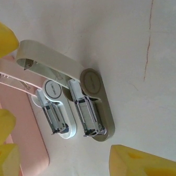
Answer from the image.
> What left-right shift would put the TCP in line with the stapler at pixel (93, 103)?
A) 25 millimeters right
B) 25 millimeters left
A)
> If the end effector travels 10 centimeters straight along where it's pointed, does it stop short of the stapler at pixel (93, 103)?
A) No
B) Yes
A)
